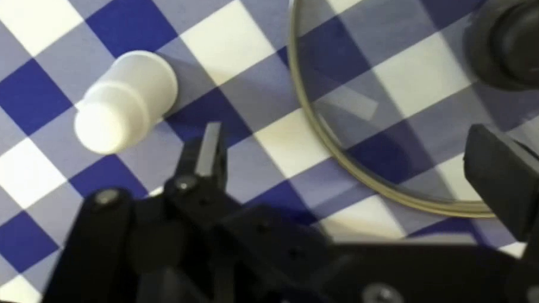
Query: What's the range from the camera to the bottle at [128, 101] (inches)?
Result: Its depth is about 9.1 inches.
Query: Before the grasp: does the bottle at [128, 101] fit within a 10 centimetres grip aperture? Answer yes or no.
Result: yes
